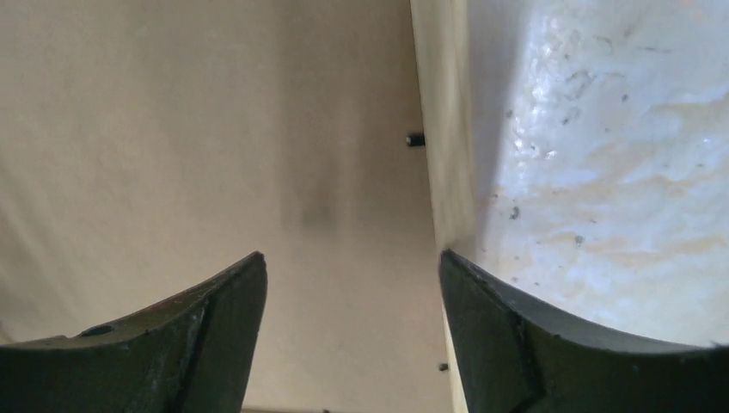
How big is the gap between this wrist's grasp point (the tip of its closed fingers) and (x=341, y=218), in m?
0.025

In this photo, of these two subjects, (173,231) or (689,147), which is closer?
(689,147)

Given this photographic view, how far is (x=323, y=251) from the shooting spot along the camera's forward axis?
179mm

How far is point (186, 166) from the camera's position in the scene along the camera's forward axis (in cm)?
16.4

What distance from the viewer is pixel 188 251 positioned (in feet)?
0.627

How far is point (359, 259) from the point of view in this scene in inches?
7.01

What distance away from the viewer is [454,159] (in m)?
0.140

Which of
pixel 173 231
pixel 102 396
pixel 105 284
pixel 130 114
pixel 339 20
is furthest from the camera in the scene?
pixel 105 284

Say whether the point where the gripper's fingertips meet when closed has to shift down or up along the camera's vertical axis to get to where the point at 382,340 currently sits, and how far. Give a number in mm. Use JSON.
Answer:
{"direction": "down", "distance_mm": 52}

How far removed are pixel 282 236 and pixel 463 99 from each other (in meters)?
0.100

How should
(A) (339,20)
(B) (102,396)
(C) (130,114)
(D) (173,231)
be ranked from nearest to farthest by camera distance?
1. (B) (102,396)
2. (A) (339,20)
3. (C) (130,114)
4. (D) (173,231)

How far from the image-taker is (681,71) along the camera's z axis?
0.115 m

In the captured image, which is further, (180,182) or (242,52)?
(180,182)

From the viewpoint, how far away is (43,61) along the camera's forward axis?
15.1 centimetres

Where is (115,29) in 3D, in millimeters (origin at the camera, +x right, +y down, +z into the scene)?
(-93, -67, 137)

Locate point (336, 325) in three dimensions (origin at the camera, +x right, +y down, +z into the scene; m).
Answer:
(-0.016, 0.064, 0.205)

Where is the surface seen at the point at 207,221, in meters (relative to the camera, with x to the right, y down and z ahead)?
(-0.075, 0.006, 0.177)

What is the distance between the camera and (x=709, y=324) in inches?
6.37

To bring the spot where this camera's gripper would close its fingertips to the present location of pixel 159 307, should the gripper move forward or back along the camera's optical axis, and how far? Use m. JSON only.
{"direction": "back", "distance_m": 0.059}

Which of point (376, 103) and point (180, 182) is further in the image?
point (180, 182)

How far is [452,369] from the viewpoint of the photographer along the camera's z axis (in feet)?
0.676

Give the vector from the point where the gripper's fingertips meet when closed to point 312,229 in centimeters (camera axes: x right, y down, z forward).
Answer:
(-2.0, -1.1, 2.3)

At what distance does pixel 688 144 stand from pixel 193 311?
162 mm

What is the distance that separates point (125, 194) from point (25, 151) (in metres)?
0.054

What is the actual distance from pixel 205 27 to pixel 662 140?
0.540ft

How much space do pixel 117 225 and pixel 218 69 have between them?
113 mm
